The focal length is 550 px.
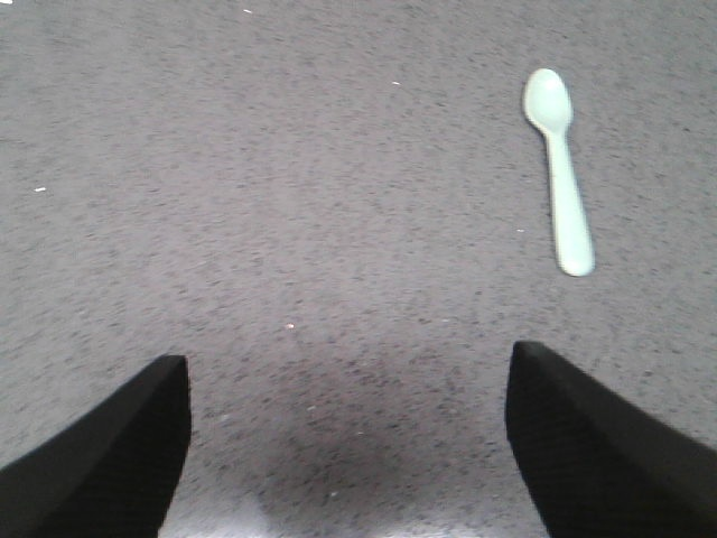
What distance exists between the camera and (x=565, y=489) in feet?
0.296

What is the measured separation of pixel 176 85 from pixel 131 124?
4.5 centimetres

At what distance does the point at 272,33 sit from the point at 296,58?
1.24 inches

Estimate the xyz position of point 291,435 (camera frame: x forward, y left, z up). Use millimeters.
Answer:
(315, 31, -108)

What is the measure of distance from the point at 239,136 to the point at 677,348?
0.315 m

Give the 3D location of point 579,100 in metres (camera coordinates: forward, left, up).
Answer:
(0.414, -0.172, 0.108)

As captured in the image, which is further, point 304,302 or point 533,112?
point 533,112

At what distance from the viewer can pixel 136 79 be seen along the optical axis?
1.354 ft

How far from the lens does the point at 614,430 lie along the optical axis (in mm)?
84

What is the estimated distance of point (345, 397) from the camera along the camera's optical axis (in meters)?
0.324

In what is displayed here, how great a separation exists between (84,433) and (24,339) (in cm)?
29.3

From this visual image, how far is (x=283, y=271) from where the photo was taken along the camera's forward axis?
0.354 meters

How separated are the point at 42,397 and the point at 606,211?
37.1 cm

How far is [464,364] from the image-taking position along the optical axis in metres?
0.333

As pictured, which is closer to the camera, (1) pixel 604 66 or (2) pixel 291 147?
(2) pixel 291 147

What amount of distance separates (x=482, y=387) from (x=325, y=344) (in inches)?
3.78

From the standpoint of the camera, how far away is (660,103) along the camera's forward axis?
0.414m

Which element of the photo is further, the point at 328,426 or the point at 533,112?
the point at 533,112

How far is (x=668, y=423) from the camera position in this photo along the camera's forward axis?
1.058ft

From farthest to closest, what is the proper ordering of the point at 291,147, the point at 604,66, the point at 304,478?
the point at 604,66, the point at 291,147, the point at 304,478

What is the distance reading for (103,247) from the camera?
1.175 feet

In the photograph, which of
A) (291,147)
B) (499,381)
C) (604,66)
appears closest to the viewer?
(499,381)

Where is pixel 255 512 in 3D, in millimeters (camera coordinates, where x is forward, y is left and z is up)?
(300, 49, -144)
